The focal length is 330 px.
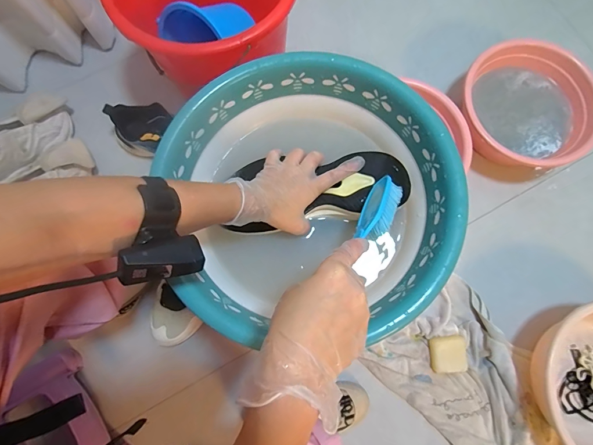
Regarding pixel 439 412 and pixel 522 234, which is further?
pixel 522 234

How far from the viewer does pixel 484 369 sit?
2.233 ft

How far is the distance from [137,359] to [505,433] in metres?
0.77

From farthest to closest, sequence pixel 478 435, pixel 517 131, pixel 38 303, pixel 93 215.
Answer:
1. pixel 517 131
2. pixel 478 435
3. pixel 38 303
4. pixel 93 215

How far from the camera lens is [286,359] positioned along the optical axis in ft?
0.74

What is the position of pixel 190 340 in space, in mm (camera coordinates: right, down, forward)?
(-231, 257, 723)

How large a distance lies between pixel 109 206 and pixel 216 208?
10.5 cm

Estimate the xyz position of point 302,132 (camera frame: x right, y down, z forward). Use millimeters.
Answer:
(9, -138, 503)

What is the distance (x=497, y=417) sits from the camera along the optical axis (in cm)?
66.4

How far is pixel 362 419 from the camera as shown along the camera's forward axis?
661mm

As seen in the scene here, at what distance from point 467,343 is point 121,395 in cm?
73.3

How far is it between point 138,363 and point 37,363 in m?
0.18

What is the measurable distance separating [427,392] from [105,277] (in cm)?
66.9

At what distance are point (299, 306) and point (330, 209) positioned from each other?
231 millimetres

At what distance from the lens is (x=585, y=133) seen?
0.69 m

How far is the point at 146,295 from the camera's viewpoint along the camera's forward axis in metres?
0.74

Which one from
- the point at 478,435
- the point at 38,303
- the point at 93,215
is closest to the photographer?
the point at 93,215

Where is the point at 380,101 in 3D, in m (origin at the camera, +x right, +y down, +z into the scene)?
(0.113, -0.162, 0.445)

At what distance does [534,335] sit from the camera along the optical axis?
74.3 cm

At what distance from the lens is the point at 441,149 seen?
16.01 inches

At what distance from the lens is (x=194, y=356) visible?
0.71 meters

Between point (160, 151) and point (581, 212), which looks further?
point (581, 212)

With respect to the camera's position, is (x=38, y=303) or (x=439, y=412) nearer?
(x=38, y=303)
